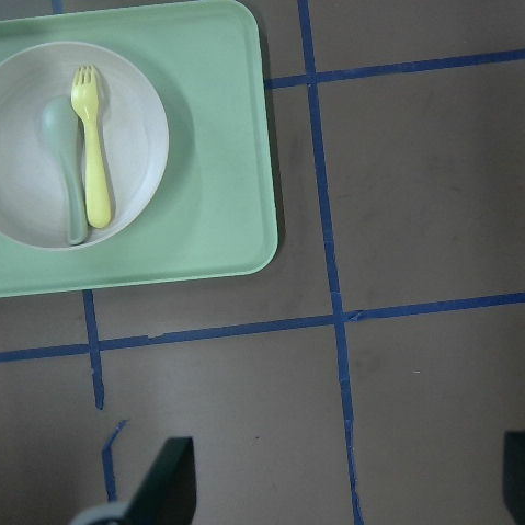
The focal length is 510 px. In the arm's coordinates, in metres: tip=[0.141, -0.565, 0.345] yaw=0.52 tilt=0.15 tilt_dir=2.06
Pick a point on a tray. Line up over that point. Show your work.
Tray: at (207, 224)
Going straight down, the gripper lands at: (322, 337)
Offset right in the image ≈ -0.111 m
Offset up in the image ≈ 0.116 m
Image right, in the arm's axes = (cos(yaw), sin(yaw)) = (cos(0.52), sin(0.52)) = (0.868, 0.497)
Image up, in the arm's axes = (-sin(yaw), cos(yaw)) = (-0.497, 0.868)
Move = offset right × image right + offset up × image up = -0.111 × (0.868, 0.497) + 0.116 × (-0.497, 0.868) = (-0.154, 0.046) m
Target = tip + move = (0.141, -0.565) + (-0.154, 0.046) = (-0.013, -0.519) m
Length of the move = √((-0.154)² + 0.046²) = 0.161 m
Lined up before the move (within 0.02 m)? 0.161 ≥ 0.02, so no
